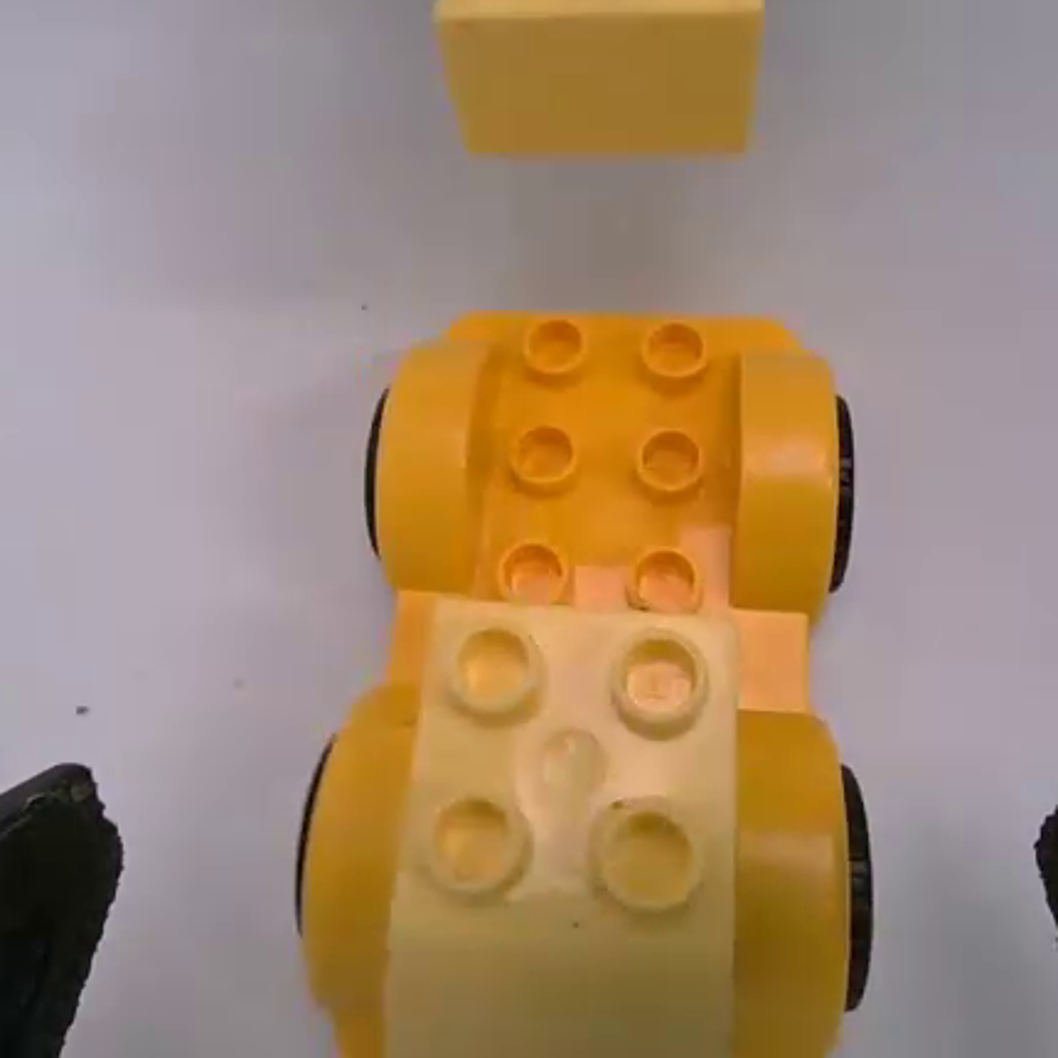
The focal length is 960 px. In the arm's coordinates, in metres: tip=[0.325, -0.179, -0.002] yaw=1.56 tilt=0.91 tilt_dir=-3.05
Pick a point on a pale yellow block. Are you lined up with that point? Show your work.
Pale yellow block: at (567, 960)
Spot straight below the gripper: (574, 825)
Error right in the image ~ -0.001 m
Error up in the image ~ -0.012 m
Image right, in the arm's axes = (cos(yaw), sin(yaw)) = (cos(1.56), sin(1.56)) = (0.011, 1.000)
Image up, in the arm's axes = (-sin(yaw), cos(yaw)) = (-1.000, 0.011)
Move = error right * image right + error up * image up = -0.001 * (0.011, 1.000) + (-0.012) * (-1.000, 0.011) = (0.012, -0.001) m
Goal = tip + move = (0.325, -0.179) + (0.012, -0.001) = (0.337, -0.180) m
Length of the move = sqrt(0.012**2 + (-0.001)**2) = 0.012 m
Lined up (within 0.02 m)? 0.012 < 0.02, so yes
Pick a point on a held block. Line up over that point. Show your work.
Held block: at (601, 77)
Spot straight below the gripper: (574, 825)
Error right in the image ~ 0.007 m
Error up in the image ~ 0.067 m
Image right, in the arm's axes = (cos(yaw), sin(yaw)) = (cos(1.56), sin(1.56)) = (0.011, 1.000)
Image up, in the arm's axes = (-sin(yaw), cos(yaw)) = (-1.000, 0.011)
Move = error right * image right + error up * image up = 0.007 * (0.011, 1.000) + 0.067 * (-1.000, 0.011) = (-0.067, 0.008) m
Goal = tip + move = (0.325, -0.179) + (-0.067, 0.008) = (0.258, -0.171) m
Length of the move = sqrt((-0.067)**2 + 0.008**2) = 0.067 m
Lined up to begin with (within 0.02 m)? 0.067 >= 0.02, so no
